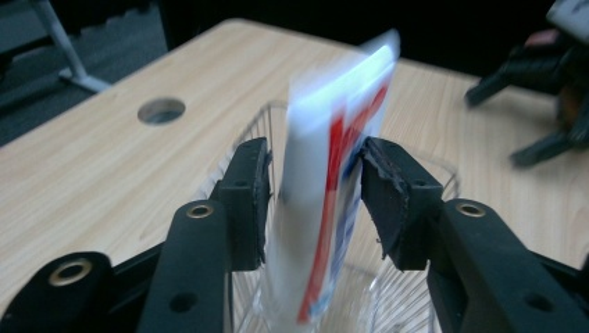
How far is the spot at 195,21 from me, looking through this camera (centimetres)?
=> The spot at 195,21 sits about 118.6cm away.
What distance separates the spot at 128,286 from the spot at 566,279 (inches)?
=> About 3.6in, straight-line.
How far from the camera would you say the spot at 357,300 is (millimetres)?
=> 192mm or so.
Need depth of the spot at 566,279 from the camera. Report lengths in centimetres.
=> It's roughly 6.1cm from the lens.
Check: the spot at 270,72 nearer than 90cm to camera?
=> Yes
